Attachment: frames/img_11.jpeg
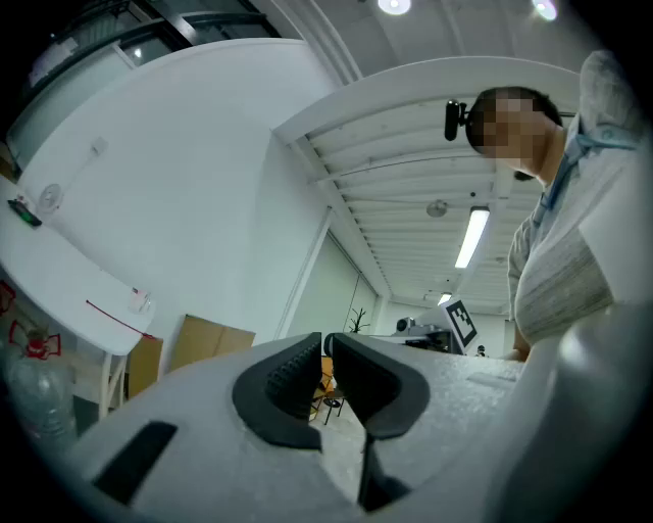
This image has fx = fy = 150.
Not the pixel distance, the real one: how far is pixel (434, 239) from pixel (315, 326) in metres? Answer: 2.27
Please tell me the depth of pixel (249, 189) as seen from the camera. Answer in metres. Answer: 1.13
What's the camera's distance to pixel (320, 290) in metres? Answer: 2.23
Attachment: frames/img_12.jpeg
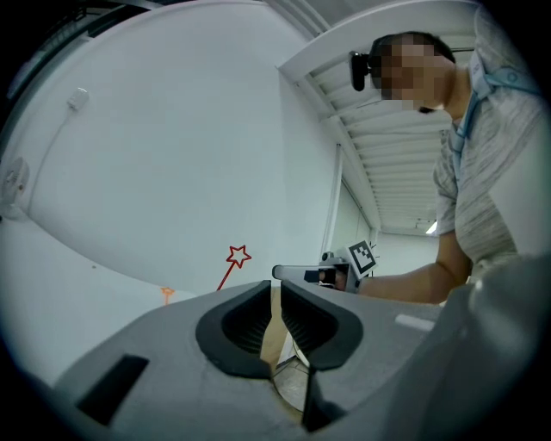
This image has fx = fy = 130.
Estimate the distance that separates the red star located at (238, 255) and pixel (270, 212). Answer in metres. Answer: 0.31
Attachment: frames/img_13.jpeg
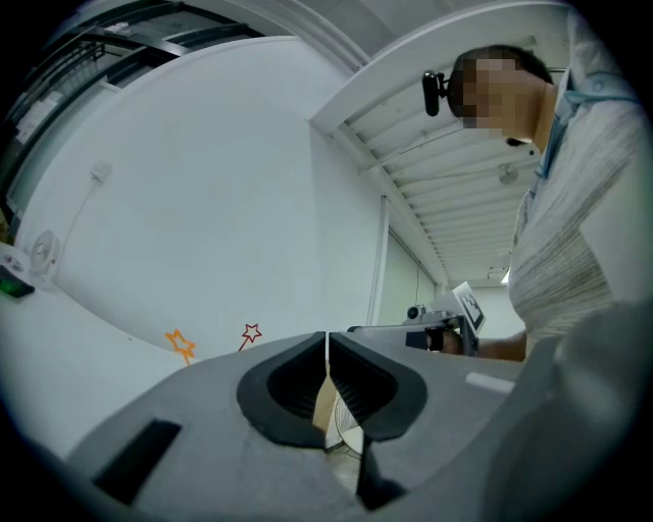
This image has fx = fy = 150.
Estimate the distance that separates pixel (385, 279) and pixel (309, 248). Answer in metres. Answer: 1.27
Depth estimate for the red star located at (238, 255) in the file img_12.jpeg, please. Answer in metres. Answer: 0.65
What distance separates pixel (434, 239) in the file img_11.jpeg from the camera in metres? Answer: 2.16
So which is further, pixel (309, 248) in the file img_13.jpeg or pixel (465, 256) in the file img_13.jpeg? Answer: pixel (465, 256) in the file img_13.jpeg
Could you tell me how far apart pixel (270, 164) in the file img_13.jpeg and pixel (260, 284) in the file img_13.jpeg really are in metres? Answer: 0.70
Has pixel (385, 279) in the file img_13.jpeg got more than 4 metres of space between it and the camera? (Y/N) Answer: N.
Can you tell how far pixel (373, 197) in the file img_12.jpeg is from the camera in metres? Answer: 2.58
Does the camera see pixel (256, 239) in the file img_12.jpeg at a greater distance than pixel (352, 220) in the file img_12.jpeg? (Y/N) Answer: N.
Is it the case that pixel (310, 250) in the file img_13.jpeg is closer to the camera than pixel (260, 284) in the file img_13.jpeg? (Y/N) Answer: N.
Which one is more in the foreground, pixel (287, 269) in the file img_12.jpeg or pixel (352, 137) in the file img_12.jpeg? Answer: pixel (287, 269) in the file img_12.jpeg
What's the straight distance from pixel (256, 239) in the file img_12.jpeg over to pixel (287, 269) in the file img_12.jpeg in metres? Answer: 0.54
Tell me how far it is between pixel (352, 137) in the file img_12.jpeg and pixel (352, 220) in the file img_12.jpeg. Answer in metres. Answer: 1.51
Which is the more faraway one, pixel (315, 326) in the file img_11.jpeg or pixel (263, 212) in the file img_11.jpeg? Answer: pixel (315, 326) in the file img_11.jpeg
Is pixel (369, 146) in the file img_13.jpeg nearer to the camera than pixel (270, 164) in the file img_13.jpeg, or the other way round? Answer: pixel (270, 164) in the file img_13.jpeg
